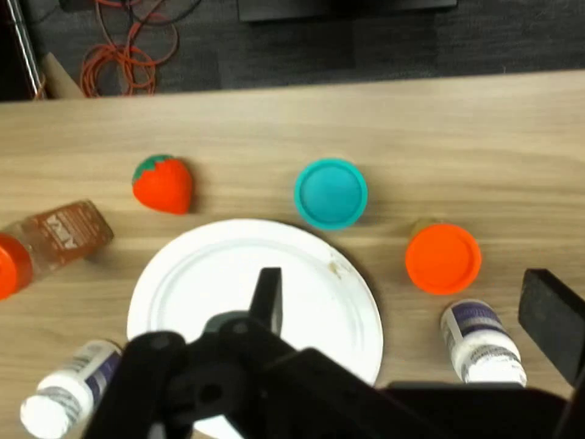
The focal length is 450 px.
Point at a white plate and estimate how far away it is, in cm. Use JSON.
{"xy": [198, 276], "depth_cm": 37.5}
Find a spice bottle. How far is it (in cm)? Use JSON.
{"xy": [9, 258], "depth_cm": 28.4}
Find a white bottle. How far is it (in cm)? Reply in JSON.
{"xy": [480, 345], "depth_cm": 30.7}
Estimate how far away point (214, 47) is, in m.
1.361
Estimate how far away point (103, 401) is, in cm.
8.9
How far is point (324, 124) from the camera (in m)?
0.348
